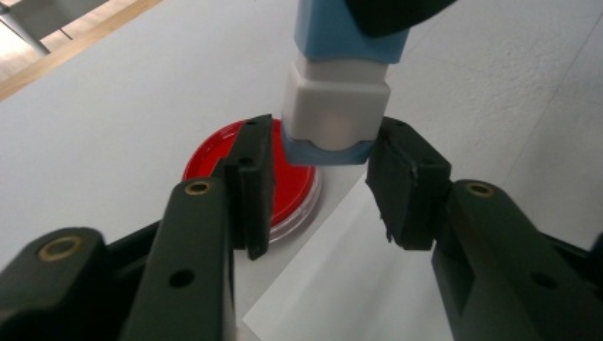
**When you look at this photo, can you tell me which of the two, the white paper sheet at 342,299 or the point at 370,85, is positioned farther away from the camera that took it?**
white paper sheet at 342,299

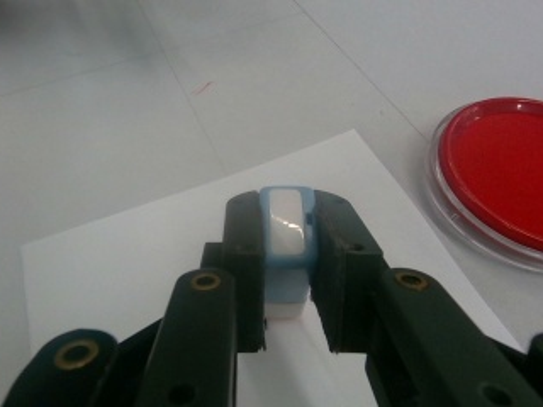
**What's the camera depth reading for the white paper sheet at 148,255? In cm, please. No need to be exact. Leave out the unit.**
14

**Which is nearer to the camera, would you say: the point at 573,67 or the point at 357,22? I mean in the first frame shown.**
point at 357,22

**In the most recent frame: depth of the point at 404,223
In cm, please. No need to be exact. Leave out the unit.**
15

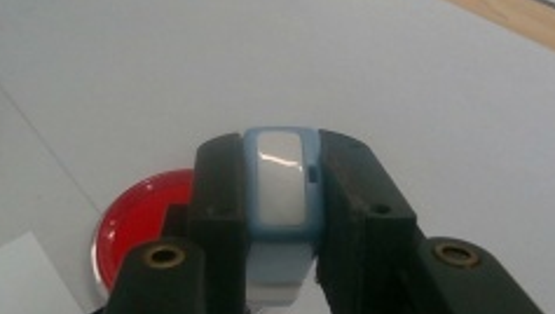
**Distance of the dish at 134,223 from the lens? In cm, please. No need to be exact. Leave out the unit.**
21

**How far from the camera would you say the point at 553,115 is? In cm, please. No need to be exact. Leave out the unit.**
31

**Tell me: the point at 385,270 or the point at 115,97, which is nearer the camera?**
point at 385,270

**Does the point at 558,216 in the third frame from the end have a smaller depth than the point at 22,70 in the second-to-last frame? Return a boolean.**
True

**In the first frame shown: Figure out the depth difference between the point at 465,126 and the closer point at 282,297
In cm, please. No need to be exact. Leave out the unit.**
4

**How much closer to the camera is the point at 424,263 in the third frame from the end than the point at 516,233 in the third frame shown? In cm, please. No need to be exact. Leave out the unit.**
11

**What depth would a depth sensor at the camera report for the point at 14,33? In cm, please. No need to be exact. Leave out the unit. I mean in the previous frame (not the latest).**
21

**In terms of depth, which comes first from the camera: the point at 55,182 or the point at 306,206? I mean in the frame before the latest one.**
point at 306,206

